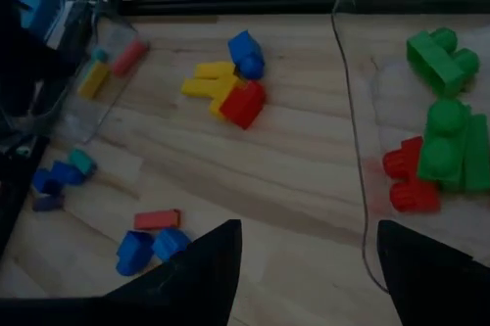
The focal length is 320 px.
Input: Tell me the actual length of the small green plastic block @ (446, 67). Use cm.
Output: 6.6
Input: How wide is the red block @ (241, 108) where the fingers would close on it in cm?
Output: 4.4
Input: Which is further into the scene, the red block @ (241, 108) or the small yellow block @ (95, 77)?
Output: small yellow block
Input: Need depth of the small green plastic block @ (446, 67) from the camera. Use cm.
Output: 29.0
